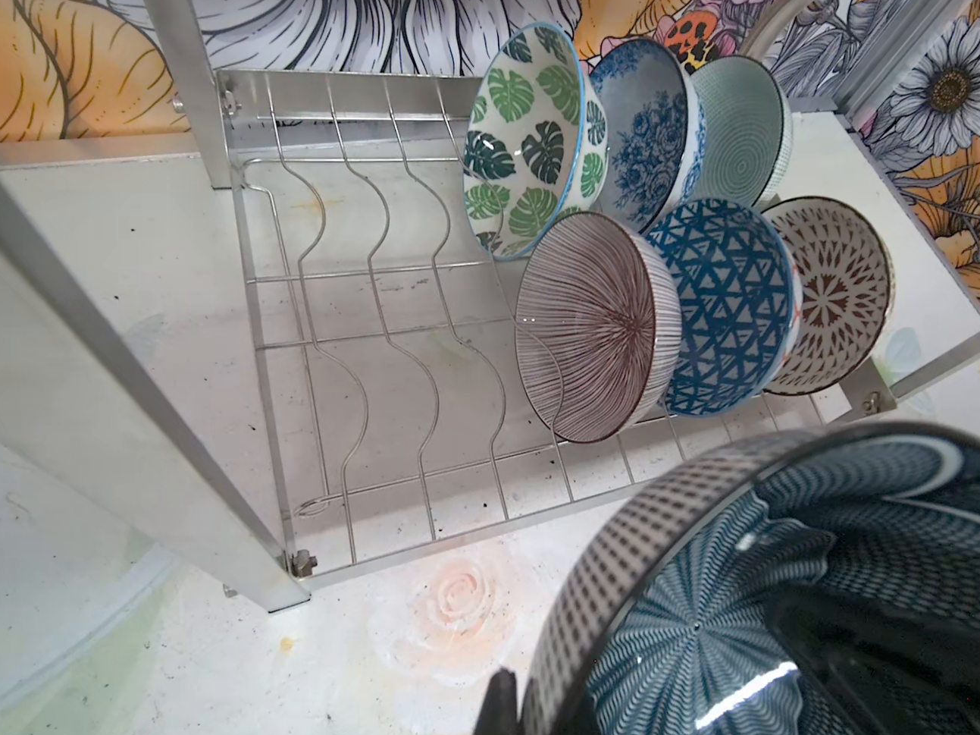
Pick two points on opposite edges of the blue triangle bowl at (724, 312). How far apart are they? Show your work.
True span ≈ 10.7 cm
Edges: (715, 199), (739, 403)
Apparent span = √((739 − 715)² + (403 − 199)²) = 205 px
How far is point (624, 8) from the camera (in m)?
0.432
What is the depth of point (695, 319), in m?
0.322
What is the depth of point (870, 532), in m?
0.115
